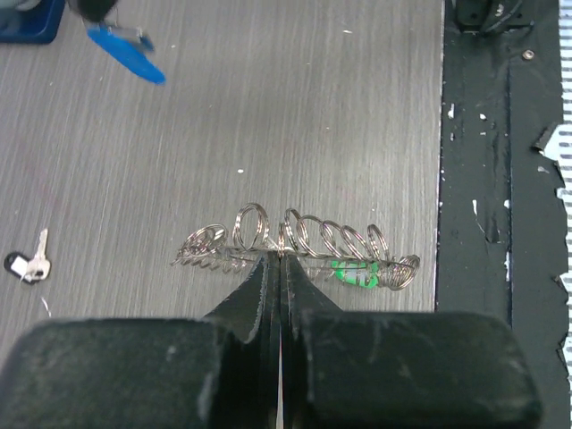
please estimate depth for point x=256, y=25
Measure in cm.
Somewhere near 38 centimetres.
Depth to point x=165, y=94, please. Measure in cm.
38 centimetres or so.
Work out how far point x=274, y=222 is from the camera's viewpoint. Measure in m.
Roughly 0.34 metres from the viewpoint.
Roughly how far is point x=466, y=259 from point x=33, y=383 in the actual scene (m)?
Close to 0.33 metres.
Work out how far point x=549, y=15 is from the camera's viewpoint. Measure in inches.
It's 13 inches away.
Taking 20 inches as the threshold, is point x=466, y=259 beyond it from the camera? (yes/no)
no
